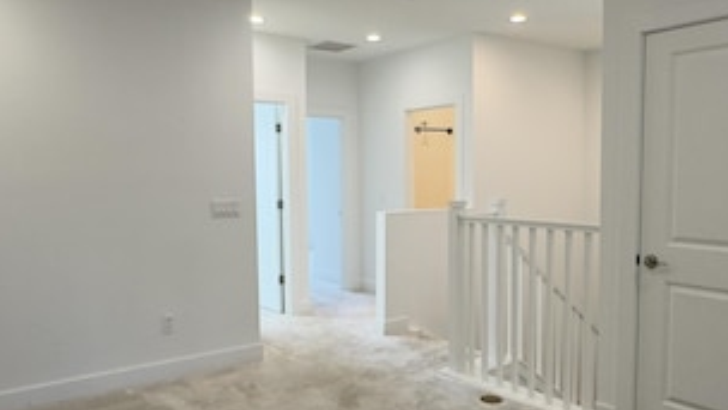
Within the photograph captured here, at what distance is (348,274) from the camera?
7.38 metres

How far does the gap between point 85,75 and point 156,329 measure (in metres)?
1.64

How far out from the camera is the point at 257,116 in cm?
612

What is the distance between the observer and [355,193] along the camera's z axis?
7305 millimetres

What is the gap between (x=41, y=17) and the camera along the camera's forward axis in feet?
12.1

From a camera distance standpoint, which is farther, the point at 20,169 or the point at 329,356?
the point at 329,356

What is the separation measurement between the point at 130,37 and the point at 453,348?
2880 millimetres

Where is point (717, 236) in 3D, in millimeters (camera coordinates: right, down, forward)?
(1584, 142, 2797)

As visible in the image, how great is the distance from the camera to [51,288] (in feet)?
12.3

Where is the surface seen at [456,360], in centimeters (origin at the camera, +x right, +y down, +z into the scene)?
(62, 105, 422)

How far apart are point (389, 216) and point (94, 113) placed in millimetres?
2480

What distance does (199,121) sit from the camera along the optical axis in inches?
168

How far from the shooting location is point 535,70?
6.38m

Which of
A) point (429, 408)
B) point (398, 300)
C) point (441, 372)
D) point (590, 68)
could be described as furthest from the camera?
point (590, 68)

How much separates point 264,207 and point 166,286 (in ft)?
6.87

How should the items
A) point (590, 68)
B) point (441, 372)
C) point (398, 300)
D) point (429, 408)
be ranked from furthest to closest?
point (590, 68) > point (398, 300) > point (441, 372) > point (429, 408)

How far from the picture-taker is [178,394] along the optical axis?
3825 mm

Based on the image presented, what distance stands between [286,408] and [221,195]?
156cm

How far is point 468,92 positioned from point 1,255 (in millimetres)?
4079

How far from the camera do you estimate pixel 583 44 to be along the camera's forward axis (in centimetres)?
646

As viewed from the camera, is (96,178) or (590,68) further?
(590,68)

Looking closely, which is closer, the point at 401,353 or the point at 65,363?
the point at 65,363

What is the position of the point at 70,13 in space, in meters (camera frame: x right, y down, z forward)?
(-1.72, -1.12, 3.77)
